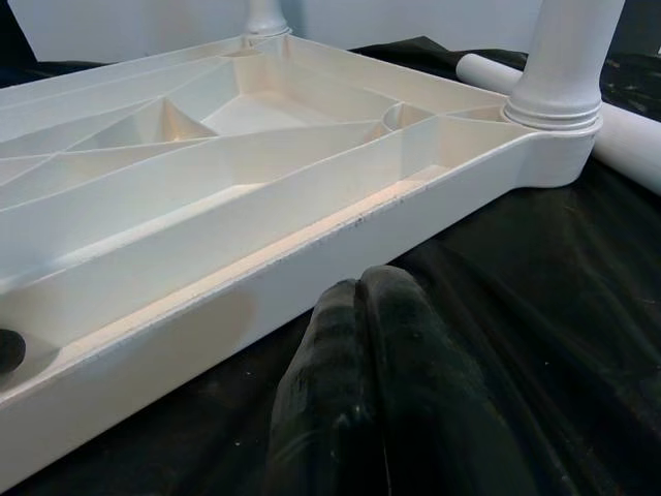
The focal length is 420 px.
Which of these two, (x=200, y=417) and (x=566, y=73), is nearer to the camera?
(x=200, y=417)

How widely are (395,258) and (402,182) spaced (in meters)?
0.058

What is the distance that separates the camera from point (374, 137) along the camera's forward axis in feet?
0.794

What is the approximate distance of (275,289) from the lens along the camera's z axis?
0.144 metres

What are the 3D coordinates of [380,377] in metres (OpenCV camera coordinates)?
(0.007, 0.020, 0.062)

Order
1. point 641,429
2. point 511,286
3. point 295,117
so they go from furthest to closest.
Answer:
1. point 295,117
2. point 511,286
3. point 641,429

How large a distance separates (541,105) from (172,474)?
0.211 m

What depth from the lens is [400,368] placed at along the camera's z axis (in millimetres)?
61

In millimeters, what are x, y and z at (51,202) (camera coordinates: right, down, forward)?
(-118, -17, 176)

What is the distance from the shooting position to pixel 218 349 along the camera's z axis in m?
0.142

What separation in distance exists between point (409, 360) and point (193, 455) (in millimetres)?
97

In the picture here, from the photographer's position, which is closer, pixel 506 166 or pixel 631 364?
pixel 631 364

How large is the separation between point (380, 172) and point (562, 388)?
12.6cm

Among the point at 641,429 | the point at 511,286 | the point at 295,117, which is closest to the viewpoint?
the point at 641,429

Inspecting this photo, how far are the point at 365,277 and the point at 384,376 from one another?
0.095 feet

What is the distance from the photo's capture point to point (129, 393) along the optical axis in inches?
5.06

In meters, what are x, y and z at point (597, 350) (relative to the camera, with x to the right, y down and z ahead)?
(0.085, 0.035, 0.135)

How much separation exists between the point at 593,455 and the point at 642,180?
152mm

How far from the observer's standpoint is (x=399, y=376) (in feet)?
0.198

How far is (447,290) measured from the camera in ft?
0.539

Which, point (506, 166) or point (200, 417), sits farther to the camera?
point (506, 166)

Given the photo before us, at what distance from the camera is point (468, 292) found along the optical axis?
162 mm

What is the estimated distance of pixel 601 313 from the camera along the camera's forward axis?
0.482 feet
